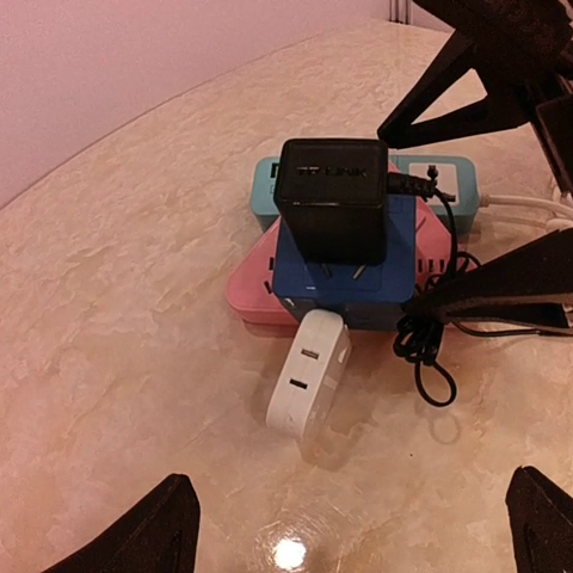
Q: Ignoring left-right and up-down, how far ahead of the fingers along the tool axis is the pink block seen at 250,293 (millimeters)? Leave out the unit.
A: 134
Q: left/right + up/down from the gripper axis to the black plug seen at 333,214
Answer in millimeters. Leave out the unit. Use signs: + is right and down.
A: -5, -49
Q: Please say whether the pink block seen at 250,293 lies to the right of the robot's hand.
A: No.
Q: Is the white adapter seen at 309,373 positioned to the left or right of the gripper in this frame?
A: left
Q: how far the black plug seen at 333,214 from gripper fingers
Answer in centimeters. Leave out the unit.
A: 8.3
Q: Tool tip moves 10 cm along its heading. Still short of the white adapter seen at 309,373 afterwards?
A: No.
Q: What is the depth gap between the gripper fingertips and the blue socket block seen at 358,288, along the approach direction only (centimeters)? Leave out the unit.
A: 8.9
